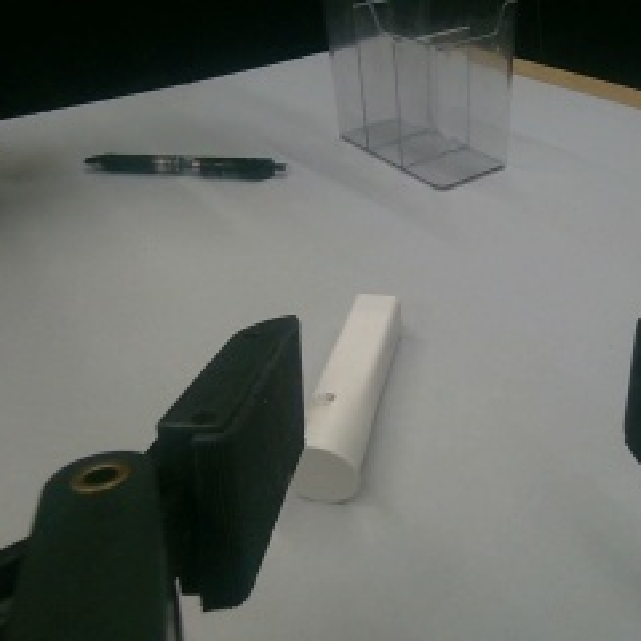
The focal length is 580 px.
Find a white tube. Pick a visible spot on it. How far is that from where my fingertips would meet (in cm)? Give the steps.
Where the fingertips would meet: pixel (451, 354), depth ~ 11.2 cm
White tube: pixel (353, 380), depth ~ 20.2 cm
Forward = object depth - fingertip depth = 20.2 - 11.2 = 9.0 cm
Right of the fingertips ~ -2.7 cm
Down from the fingertips ~ 1.4 cm
Distance = sqrt(forward**2 + right**2 + down**2) = sqrt(9.0**2 + (-2.7)**2 + 1.4**2) = 9.5 cm
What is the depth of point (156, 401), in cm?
22.7
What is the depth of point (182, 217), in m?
0.348
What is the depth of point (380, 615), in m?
0.160
